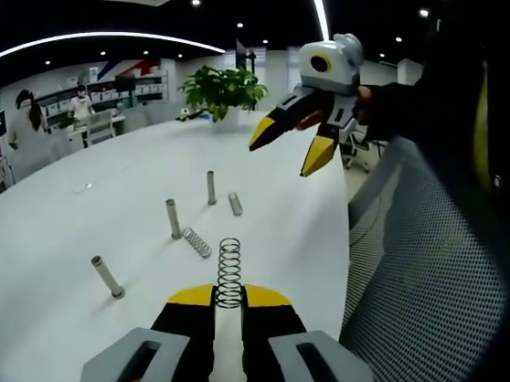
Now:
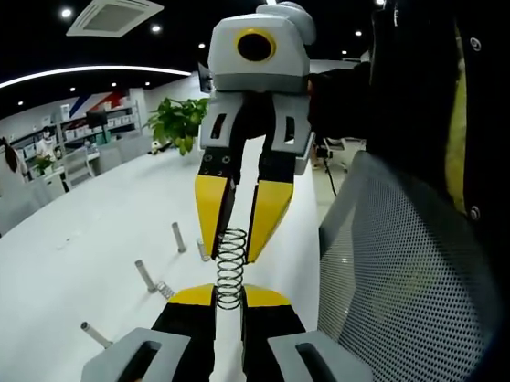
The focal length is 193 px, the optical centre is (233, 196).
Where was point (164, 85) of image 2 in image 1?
[198, 59]
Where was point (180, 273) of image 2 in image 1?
[207, 224]
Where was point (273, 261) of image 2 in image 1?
[305, 225]
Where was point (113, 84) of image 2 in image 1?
[145, 52]
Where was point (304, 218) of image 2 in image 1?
[335, 194]
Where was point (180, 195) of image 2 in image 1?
[211, 156]
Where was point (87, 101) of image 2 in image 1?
[116, 66]
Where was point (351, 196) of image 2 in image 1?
[384, 176]
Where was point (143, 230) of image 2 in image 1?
[171, 182]
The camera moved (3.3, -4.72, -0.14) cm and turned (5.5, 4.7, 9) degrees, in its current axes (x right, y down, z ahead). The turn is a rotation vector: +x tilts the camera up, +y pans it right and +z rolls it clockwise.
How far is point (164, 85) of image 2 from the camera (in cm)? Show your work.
Same point in image 1: (198, 59)
Lens distortion: too large to triangulate
Depth ≈ 580.6 cm
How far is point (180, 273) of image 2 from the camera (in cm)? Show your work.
Same point in image 1: (207, 224)
Lens distortion: too large to triangulate
Depth ≈ 28.1 cm
